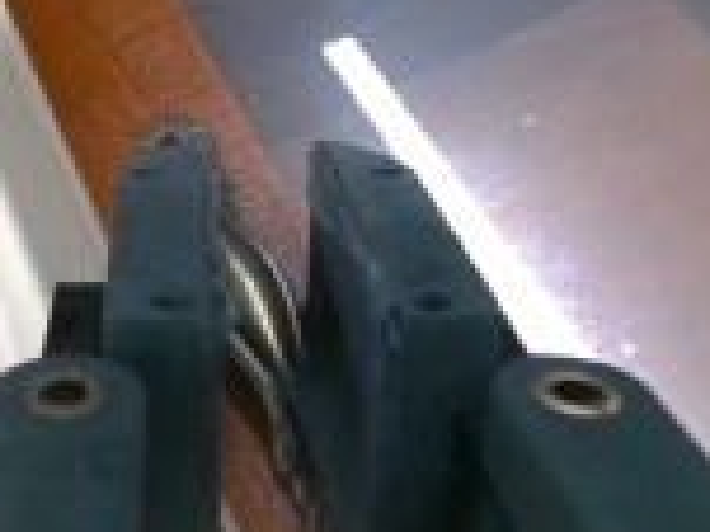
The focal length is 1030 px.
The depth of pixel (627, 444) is 3 in.
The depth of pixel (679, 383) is 6 in.
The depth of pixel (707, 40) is 8 in.
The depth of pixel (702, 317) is 7 in.
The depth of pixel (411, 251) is 3 in.
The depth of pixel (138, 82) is 5 in.
